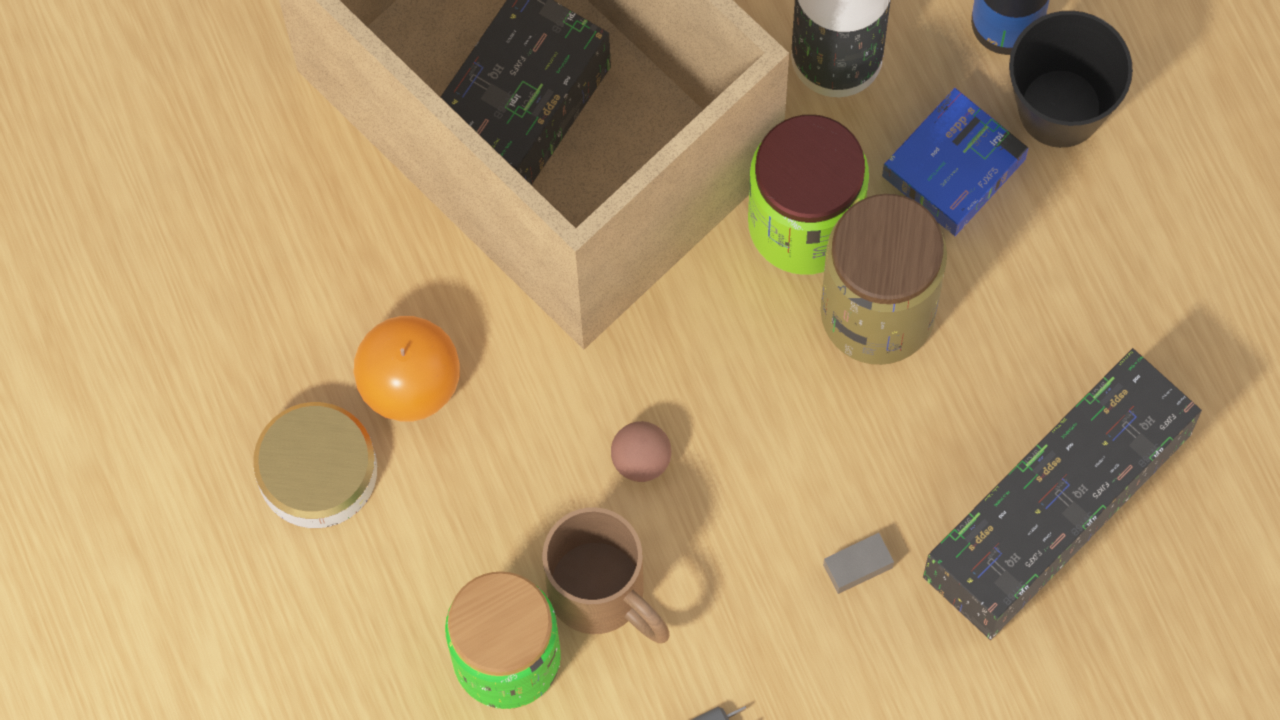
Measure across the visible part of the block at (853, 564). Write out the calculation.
Actual span ~ 4.6 cm
Edge pixels: (829, 577), (887, 549)
Span in the image = sqrt((887 - 829)**2 + (577 - 549)**2) = 64 px
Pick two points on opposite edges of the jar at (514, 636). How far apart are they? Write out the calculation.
Actual span ~ 7.3 cm
Edge pixels: (450, 653), (556, 626)
Span in the image = sqrt((556 - 450)**2 + (653 - 626)**2) = 109 px
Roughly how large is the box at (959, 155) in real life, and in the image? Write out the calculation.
Actual span ~ 8.2 cm
Edge pixels: (918, 201), (993, 119)
Span in the image = sqrt((993 - 918)**2 + (201 - 119)**2) = 111 px
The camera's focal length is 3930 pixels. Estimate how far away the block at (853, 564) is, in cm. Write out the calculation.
Depth = focal length * actual span / span in the image = 3930 * 4.6 / 64 = 282.5 cm
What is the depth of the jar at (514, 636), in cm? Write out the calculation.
Depth = focal length * actual span / span in the image = 3930 * 7.3 / 109 = 263.2 cm
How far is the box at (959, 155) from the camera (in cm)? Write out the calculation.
Depth = focal length * actual span / span in the image = 3930 * 8.2 / 111 = 290.3 cm
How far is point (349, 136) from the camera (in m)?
2.859
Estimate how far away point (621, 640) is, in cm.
274.7
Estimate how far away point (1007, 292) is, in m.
2.819
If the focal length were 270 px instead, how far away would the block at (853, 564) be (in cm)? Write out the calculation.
Depth = focal length * actual span / span in the image = 270 * 4.6 / 64 = 19.4 cm
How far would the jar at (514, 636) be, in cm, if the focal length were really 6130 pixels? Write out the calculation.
Depth = focal length * actual span / span in the image = 6130 * 7.3 / 109 = 410.5 cm
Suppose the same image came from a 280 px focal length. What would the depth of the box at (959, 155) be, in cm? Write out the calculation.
Depth = focal length * actual span / span in the image = 280 * 8.2 / 111 = 20.7 cm
